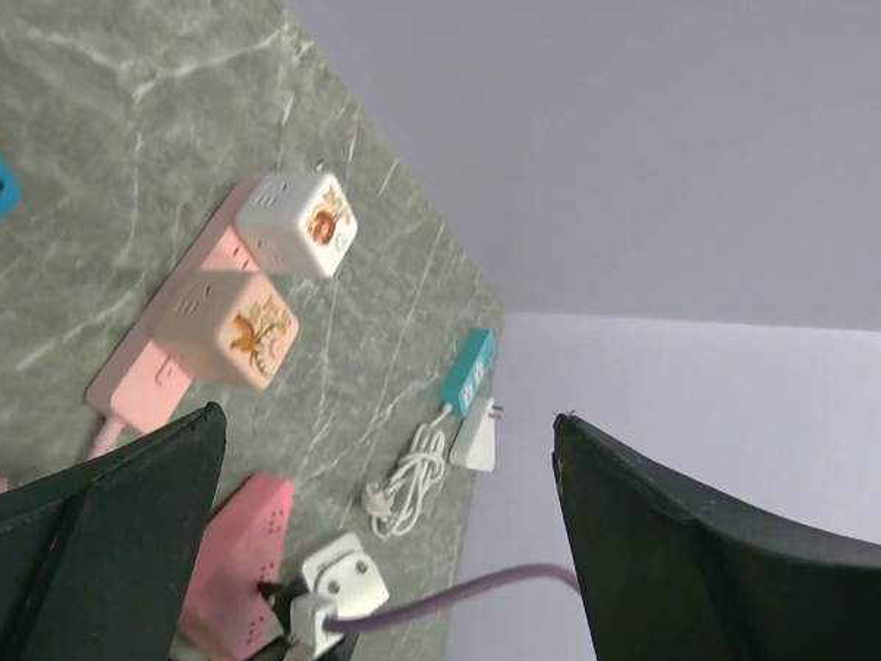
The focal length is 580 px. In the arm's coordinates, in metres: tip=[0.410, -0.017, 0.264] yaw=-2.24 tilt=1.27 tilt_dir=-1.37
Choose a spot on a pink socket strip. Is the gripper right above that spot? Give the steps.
Pink socket strip: pixel (138, 362)
Spot straight below the gripper: left of the picture
Offset right in the picture ~ 0.102 m
Offset up in the picture ~ -0.001 m
Picture right, in the arm's axes = (cos(yaw), sin(yaw)) = (cos(-2.24), sin(-2.24)) = (-0.620, -0.784)
Picture up, in the arm's axes = (-sin(yaw), cos(yaw)) = (0.784, -0.620)
Move = offset right * picture right + offset up * picture up = 0.102 * (-0.620, -0.784) + (-0.001) * (0.784, -0.620) = (-0.064, -0.079) m
New position = tip + move = (0.410, -0.017) + (-0.064, -0.079) = (0.346, -0.096) m
Distance to move = sqrt((-0.064)**2 + (-0.079)**2) = 0.102 m
Lined up (within 0.02 m)? 0.102 >= 0.02, so no
